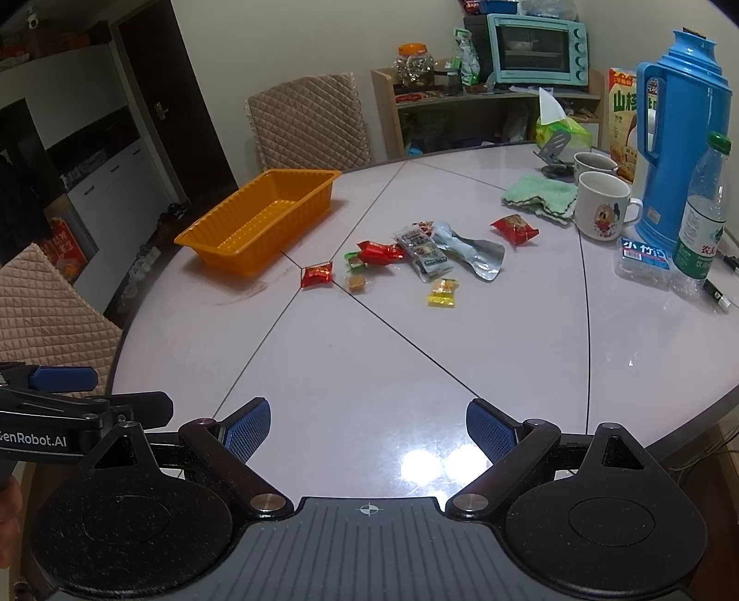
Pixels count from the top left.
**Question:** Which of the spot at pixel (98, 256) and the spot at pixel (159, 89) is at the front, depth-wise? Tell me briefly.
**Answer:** The spot at pixel (98, 256) is in front.

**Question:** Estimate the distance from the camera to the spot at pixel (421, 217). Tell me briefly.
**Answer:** It's roughly 55.0 cm from the lens.

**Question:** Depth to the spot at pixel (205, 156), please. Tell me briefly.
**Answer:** The spot at pixel (205, 156) sits about 268.7 cm away.

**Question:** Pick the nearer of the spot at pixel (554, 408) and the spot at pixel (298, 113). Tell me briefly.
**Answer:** The spot at pixel (554, 408) is closest.

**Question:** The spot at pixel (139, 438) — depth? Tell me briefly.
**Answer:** The depth is 7.1 cm.

